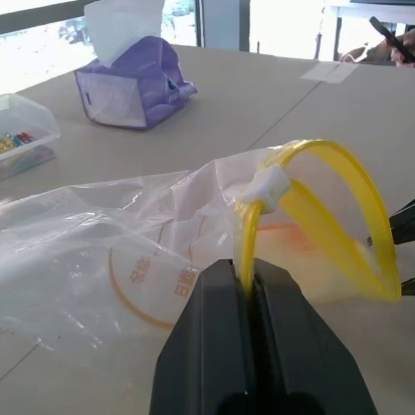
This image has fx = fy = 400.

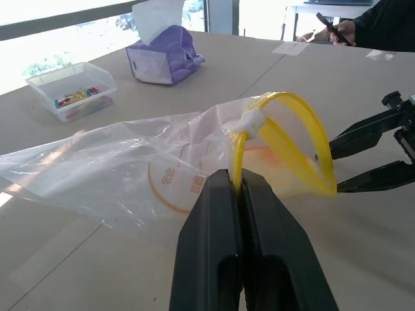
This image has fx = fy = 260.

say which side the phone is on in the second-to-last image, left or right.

Right.

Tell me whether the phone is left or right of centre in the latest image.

Right.

